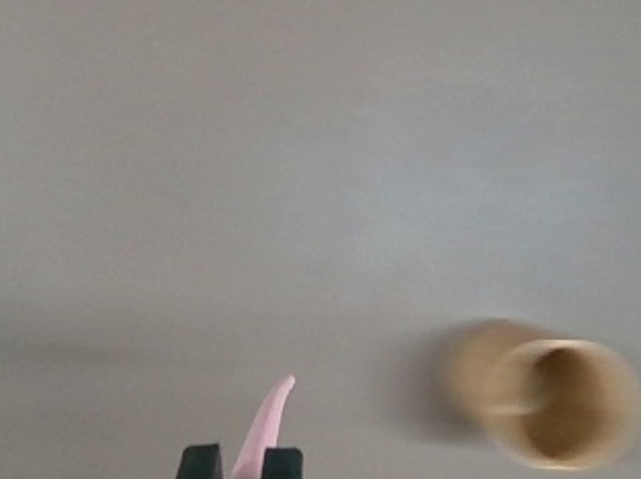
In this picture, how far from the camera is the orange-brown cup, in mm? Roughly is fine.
Maybe 577 millimetres.
